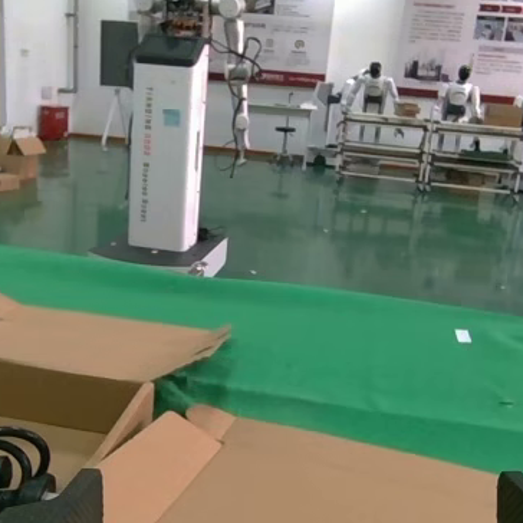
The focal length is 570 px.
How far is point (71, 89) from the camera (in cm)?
690.6
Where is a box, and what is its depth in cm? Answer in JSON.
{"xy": [502, 114], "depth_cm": 568.8}
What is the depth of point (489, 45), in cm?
590.8
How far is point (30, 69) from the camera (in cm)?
639.7
